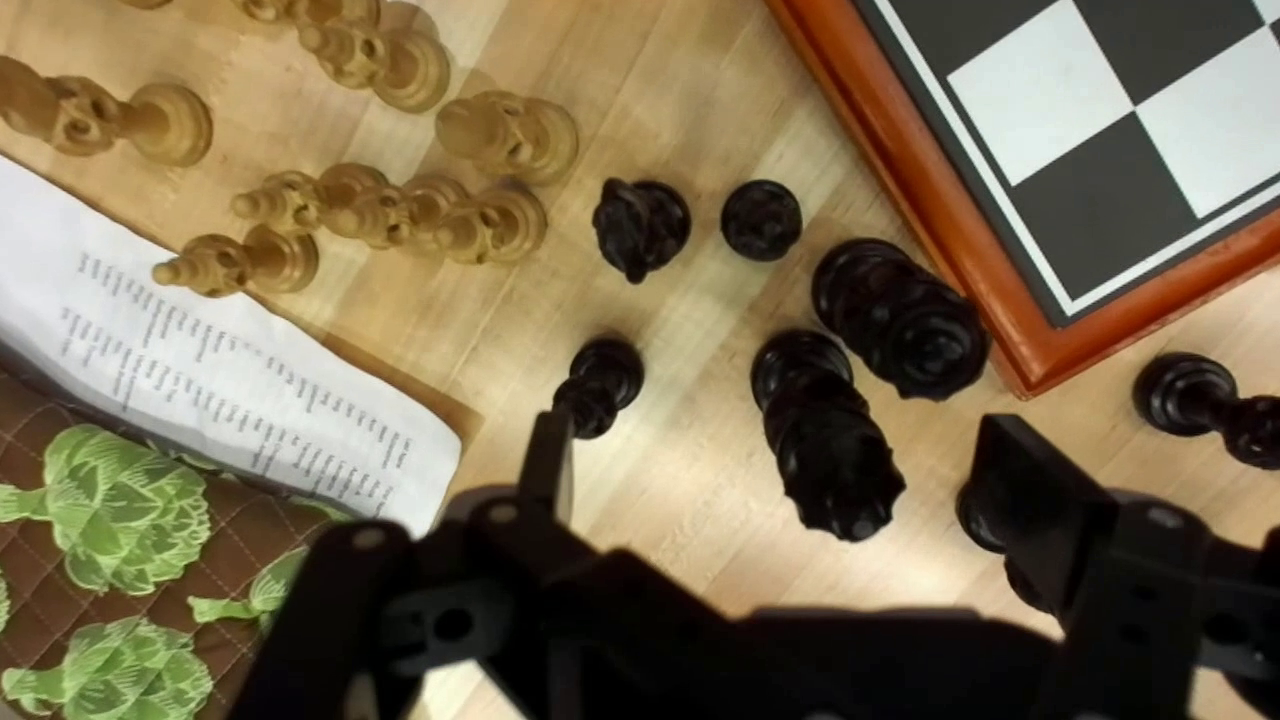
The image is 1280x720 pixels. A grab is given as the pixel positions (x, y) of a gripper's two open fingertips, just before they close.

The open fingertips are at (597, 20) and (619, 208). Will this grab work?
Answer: No

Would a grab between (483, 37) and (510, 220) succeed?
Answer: Yes

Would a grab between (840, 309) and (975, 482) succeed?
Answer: No

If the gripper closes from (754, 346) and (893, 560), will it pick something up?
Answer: Yes

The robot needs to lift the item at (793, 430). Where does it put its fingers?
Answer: [[774, 357], [887, 543]]

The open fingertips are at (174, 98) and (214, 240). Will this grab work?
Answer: No

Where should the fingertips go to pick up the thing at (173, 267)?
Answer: [[196, 225], [269, 299]]

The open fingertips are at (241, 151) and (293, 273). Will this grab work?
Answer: No

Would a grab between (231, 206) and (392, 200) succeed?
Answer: No

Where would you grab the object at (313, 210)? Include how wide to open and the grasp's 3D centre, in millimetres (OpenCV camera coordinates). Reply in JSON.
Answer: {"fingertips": [[285, 139], [324, 265]], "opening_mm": 42, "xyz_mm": [-111, -52, 243]}

